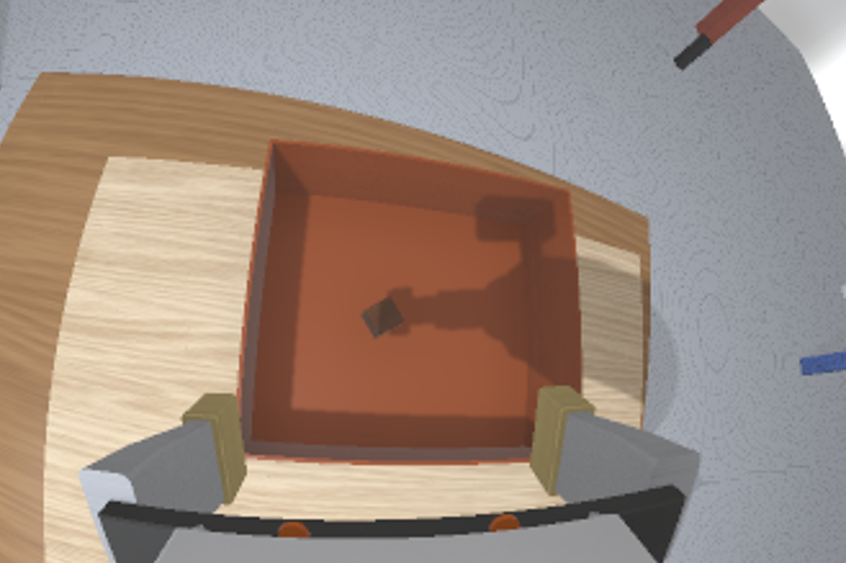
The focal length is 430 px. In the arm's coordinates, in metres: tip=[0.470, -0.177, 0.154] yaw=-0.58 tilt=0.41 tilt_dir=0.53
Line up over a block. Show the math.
Block: at (381, 317)
Going straight down, the gripper lands at: (328, 411)
Error right in the image ≈ 0.039 m
Error up in the image ≈ 0.071 m
Image right, in the arm's axes = (cos(yaw), sin(yaw)) = (cos(-0.58), sin(-0.58)) = (0.836, -0.548)
Image up, in the arm's axes = (-sin(yaw), cos(yaw)) = (0.548, 0.836)
Move = error right × image right + error up × image up = 0.039 × (0.836, -0.548) + 0.071 × (0.548, 0.836) = (0.072, 0.038) m
New position = tip + move = (0.470, -0.177) + (0.072, 0.038) = (0.542, -0.139) m
Distance to move = √(0.072² + 0.038²) = 0.081 m
Lined up before moving (within 0.02 m)? 0.081 ≥ 0.02, so no
